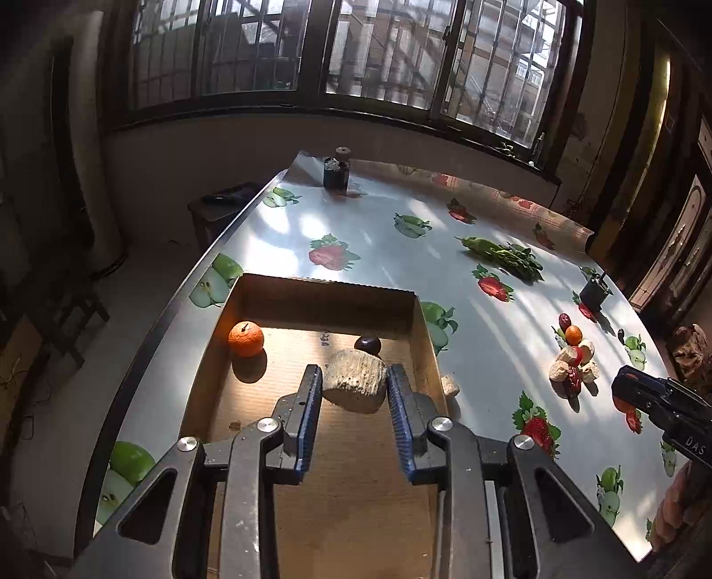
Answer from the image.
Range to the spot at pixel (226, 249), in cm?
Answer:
33.5cm
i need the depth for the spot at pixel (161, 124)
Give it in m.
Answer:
0.967m
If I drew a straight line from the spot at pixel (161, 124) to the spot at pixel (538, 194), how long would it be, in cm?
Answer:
209.0cm
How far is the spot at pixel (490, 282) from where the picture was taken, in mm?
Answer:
421mm
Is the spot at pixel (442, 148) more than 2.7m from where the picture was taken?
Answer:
no
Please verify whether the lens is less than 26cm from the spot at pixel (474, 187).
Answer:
no
